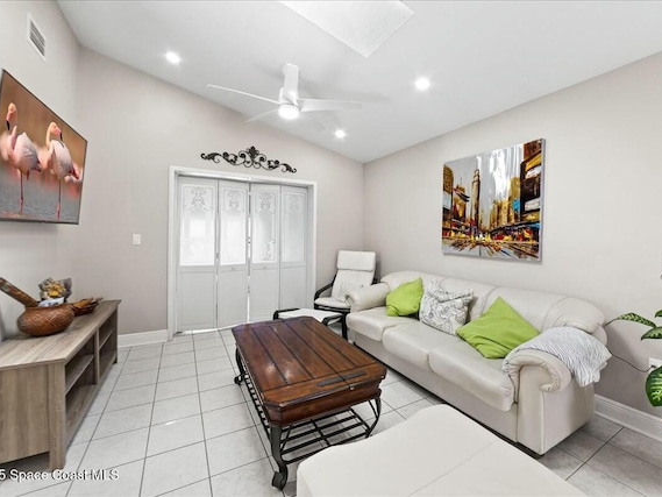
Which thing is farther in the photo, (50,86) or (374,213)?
(374,213)

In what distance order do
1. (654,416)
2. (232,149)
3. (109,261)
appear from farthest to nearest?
(232,149) > (109,261) > (654,416)

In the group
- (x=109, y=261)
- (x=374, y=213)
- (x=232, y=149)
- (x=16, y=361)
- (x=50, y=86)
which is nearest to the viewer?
(x=16, y=361)

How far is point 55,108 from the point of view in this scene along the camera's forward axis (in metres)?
2.56

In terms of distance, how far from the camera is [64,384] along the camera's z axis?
65.2 inches

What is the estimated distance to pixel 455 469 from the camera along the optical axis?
1002 mm

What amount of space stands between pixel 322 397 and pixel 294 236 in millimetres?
3186

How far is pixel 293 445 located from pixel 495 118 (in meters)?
3.26

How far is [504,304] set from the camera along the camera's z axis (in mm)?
2297

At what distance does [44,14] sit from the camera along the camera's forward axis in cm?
234

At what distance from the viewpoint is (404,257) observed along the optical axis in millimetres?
3975

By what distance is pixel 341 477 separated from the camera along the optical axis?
38.6 inches

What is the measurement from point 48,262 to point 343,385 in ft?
8.97

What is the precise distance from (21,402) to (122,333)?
1.99 m

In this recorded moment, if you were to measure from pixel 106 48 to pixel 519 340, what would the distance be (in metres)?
4.77

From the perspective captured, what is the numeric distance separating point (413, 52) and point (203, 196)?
303 cm

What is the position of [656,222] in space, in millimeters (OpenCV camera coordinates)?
(2132, -167, 1858)

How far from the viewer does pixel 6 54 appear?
1.87 m

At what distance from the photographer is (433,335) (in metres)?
2.47

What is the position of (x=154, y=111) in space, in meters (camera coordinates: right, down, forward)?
(-2.12, -1.65, 3.48)

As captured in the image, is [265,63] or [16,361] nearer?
[16,361]

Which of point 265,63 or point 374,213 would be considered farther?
point 374,213

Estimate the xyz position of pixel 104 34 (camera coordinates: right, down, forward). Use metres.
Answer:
(-2.24, -2.12, 2.87)
